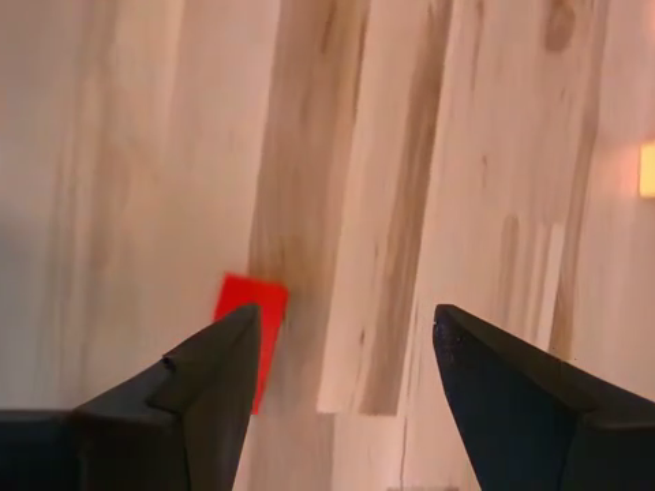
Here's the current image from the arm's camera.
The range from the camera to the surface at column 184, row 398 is 60 millimeters.
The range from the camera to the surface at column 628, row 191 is 262 millimeters.
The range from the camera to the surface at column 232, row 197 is 207 millimeters.
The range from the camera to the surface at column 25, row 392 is 189 millimeters.
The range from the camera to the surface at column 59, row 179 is 188 millimeters.
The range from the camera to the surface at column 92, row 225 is 192 millimeters.
